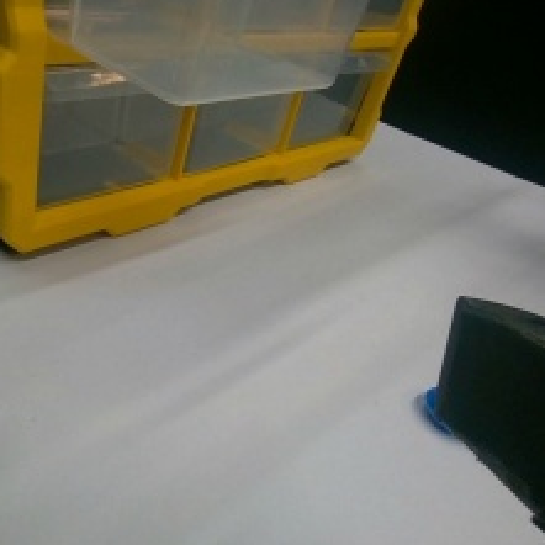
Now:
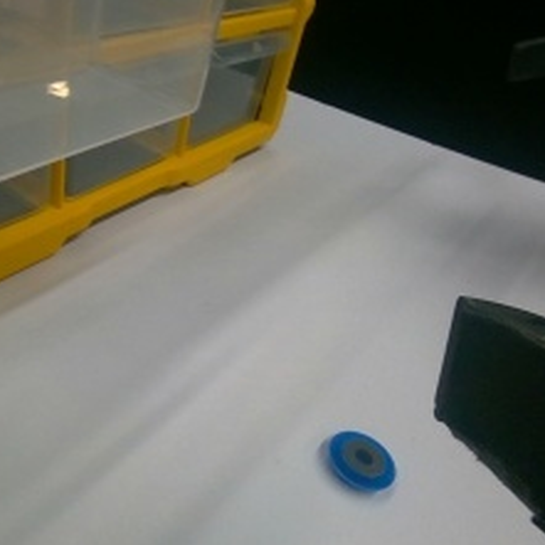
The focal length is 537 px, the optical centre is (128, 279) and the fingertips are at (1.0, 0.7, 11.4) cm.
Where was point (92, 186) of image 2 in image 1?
[206, 167]
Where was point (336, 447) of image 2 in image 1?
[431, 399]
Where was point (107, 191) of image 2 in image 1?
[217, 173]
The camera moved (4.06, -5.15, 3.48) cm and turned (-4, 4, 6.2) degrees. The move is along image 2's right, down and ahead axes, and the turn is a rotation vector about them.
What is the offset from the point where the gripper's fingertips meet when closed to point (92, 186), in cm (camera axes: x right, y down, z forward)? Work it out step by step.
Match in image 1: (206, 167)
Lens distortion: small
Corrected for the turn = (206, 167) rotated by (4, -4, -6.2) degrees = (154, 122)
Shift in y = 122 - 186 = -64 px
Pixels from centre = 122 - 279 = -157 px
Depth = (focal length × move down - pixels from centre × move ahead) / shift = (537 × (-5.15) - (-157) × 3.48) / (-64) = (-2765.55 - (-546.36)) / (-64) = -2219.19 / (-64) = 34.7 cm
Right of the camera = (x - centre x) × depth / focal length = (92 - 128) × 34.7 / 537 = -2.3 cm
Down from the camera = (y - centre y) × depth / focal length = (186 - 279) × 34.7 / 537 = -6.0 cm
From the fingertips = (right, down, depth) - fingertips = (-2.3, -6.0, 34.7) - (1.0, 0.7, 11.4) = (-3.3, -6.7, 23.3) cm
Between the fingers? no
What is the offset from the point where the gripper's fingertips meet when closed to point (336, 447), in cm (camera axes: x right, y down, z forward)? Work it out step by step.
Match in image 1: (431, 399)
Lens distortion: small
Corrected for the turn = (431, 399) rotated by (4, -4, -6.2) degrees = (389, 327)
Shift in y = 327 - 447 = -120 px
Pixels from centre = 327 - 279 = 48 px
Depth = (focal length × move down - pixels from centre × move ahead) / shift = (537 × (-5.15) - 48 × 3.48) / (-120) = (-2765.55 - 167.04) / (-120) = -2932.59 / (-120) = 24.4 cm
Right of the camera = (x - centre x) × depth / focal length = (336 - 128) × 24.4 / 537 = 9.5 cm
Down from the camera = (y - centre y) × depth / focal length = (447 - 279) × 24.4 / 537 = 7.6 cm
From the fingertips = (right, down, depth) - fingertips = (9.5, 7.6, 24.4) - (1.0, 0.7, 11.4) = (8.5, 6.9, 13.0) cm
Between the fingers? no
